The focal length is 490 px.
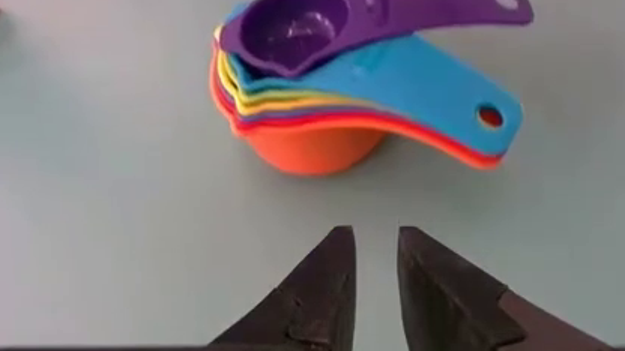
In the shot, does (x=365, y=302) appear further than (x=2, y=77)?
No

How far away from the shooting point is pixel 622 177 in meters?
0.209

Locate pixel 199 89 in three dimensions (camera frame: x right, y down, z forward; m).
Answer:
(-0.071, -0.054, 0.307)

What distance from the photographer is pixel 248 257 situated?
0.240 metres

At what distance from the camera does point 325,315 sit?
66 mm

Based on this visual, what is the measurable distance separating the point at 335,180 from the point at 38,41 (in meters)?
0.281

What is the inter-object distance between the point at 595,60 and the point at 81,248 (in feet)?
0.951

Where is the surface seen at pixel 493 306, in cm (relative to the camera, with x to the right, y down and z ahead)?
(2.6, 1.9, 6.8)

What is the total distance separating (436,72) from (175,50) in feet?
0.678

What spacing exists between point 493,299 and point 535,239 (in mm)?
153

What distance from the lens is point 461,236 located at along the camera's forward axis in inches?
8.50

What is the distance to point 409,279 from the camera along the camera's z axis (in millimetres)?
91

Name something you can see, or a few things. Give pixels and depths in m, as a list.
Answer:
- small purple cup (296,26): 0.229 m

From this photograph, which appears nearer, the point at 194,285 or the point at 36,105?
the point at 194,285

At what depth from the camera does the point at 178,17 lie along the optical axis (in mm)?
349

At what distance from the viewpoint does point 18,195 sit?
0.303 metres

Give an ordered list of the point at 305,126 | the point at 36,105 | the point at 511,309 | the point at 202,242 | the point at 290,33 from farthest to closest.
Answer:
the point at 36,105, the point at 202,242, the point at 290,33, the point at 305,126, the point at 511,309

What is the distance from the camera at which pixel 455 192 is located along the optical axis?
0.227 metres
